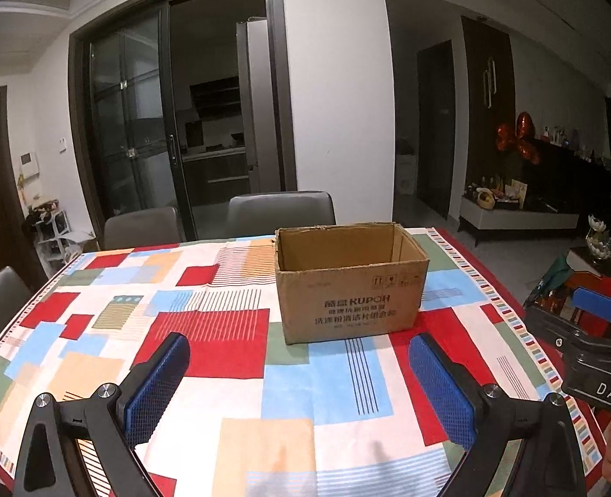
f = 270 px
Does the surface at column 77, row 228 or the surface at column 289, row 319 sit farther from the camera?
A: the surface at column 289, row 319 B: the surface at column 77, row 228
B
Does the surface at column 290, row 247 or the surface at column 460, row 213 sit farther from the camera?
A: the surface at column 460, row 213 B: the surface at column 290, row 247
A
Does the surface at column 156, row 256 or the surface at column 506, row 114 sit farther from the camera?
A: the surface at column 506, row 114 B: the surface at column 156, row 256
A
